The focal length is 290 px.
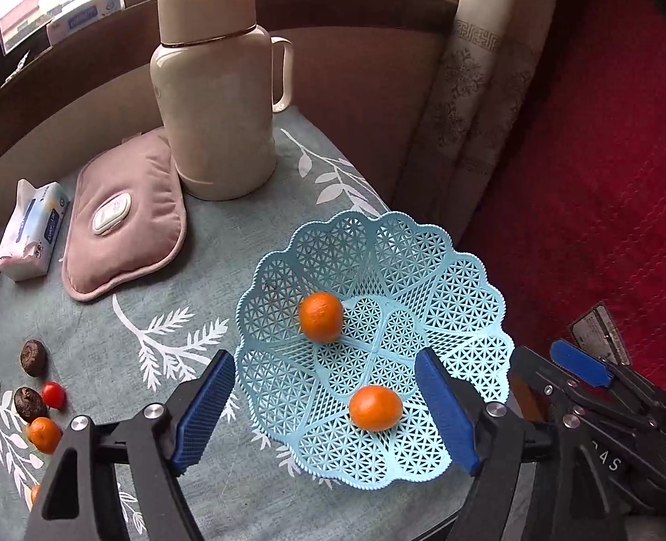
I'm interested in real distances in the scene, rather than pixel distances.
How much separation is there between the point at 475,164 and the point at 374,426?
32.00 inches

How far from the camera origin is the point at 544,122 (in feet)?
1.83

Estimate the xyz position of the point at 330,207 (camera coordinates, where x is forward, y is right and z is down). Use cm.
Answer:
(30.5, -0.2, -6.9)

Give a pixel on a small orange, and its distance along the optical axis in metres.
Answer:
(375, 414), 0.185 metres

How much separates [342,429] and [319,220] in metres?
0.20

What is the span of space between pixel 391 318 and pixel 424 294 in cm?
4.0

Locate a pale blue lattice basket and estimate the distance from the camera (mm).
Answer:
[444,267], 250 mm

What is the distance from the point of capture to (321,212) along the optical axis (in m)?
0.30

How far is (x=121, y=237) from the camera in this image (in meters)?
0.23

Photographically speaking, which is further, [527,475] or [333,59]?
[333,59]

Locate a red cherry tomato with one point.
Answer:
(53, 394)

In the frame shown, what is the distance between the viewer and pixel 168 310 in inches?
9.13

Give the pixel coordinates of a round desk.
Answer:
(216, 267)

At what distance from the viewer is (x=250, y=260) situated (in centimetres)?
26.8

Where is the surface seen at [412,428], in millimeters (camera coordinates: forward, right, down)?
(199, 65, 127)

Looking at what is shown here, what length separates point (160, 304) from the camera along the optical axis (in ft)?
0.76

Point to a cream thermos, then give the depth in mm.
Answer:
[216, 95], 202 mm

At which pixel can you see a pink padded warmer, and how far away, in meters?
(127, 215), 0.234 meters

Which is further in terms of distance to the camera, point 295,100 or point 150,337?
point 295,100

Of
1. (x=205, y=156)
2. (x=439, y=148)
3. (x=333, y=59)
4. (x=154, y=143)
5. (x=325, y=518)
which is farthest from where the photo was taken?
(x=439, y=148)

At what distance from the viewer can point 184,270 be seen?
0.25m

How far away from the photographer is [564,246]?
25.58 inches

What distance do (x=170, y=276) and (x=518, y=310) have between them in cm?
106.4
